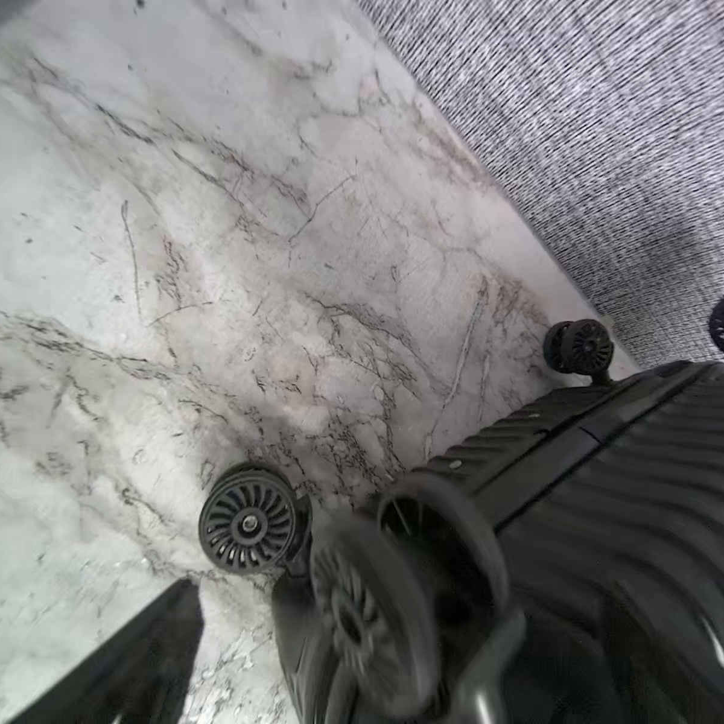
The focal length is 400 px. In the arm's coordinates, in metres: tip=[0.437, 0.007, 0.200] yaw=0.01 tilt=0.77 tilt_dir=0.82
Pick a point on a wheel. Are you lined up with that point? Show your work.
Wheel: pixel (373, 599)
Spot straight below the gripper: (336, 557)
Offset right in the picture ≈ 0.005 m
Offset up in the picture ≈ -0.007 m
Picture right, in the arm's axes = (cos(yaw), sin(yaw)) = (cos(0.01), sin(0.01)) = (1.000, 0.010)
Picture up, in the arm's axes = (-sin(yaw), cos(yaw)) = (-0.010, 1.000)
Move = offset right × picture right + offset up × picture up = 0.005 × (1.000, 0.010) + (-0.007) × (-0.010, 1.000) = (0.005, -0.007) m
New position = tip + move = (0.437, 0.007) + (0.005, -0.007) = (0.442, 0.000) m
Length of the move = √(0.005² + (-0.007)²) = 0.009 m
Lined up (within 0.02 m)? 0.009 < 0.02, so yes
